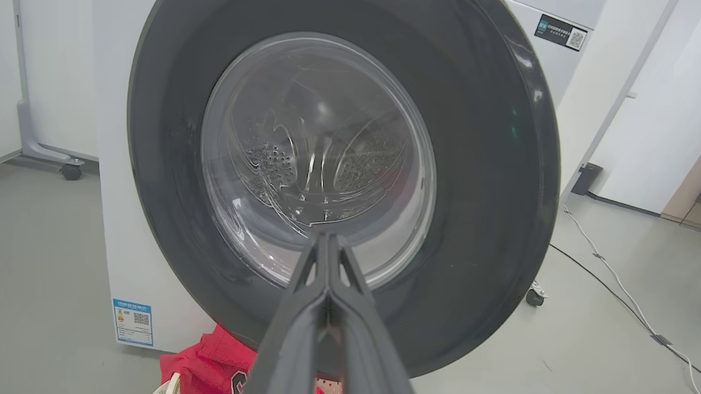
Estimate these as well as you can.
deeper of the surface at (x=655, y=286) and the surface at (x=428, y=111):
surface at (x=655, y=286)
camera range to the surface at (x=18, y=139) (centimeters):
97.4
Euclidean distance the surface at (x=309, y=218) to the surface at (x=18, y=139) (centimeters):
114.2
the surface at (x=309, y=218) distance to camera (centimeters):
51.7
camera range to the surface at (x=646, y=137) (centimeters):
303.1
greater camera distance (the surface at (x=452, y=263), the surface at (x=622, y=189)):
surface at (x=622, y=189)
